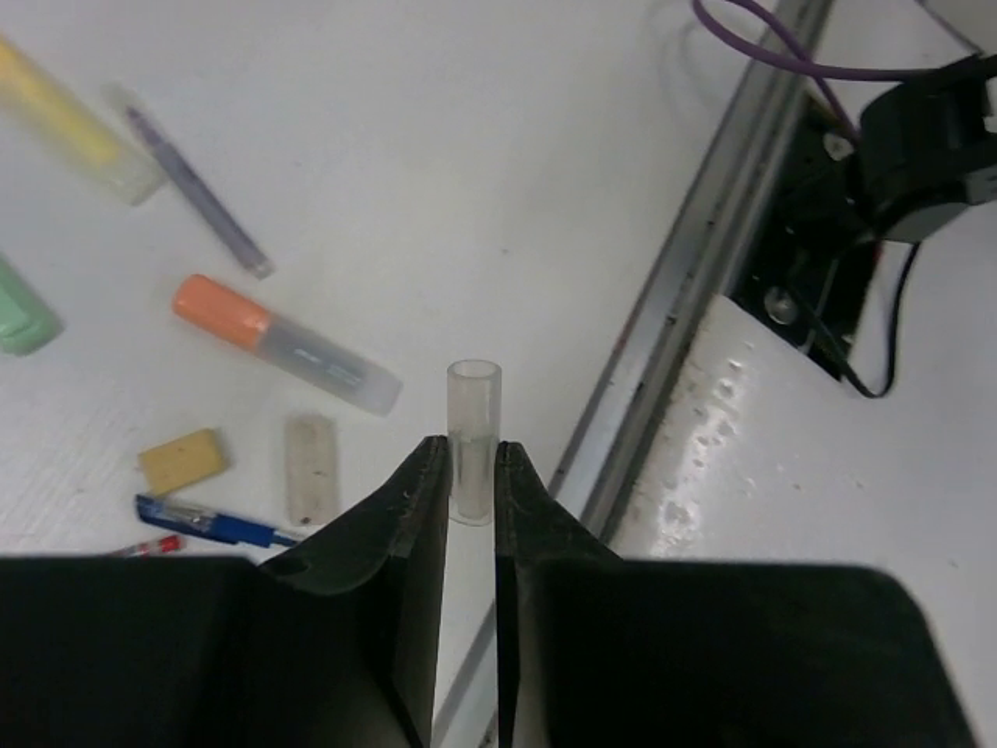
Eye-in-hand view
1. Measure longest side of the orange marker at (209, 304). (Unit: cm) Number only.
12.2
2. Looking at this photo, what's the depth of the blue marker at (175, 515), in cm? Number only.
28.7
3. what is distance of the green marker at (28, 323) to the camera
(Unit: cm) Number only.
27.1
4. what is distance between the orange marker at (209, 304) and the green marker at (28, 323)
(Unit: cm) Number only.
7.6
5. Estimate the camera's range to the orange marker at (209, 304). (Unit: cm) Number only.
29.7
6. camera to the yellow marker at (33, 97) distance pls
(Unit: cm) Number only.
28.7
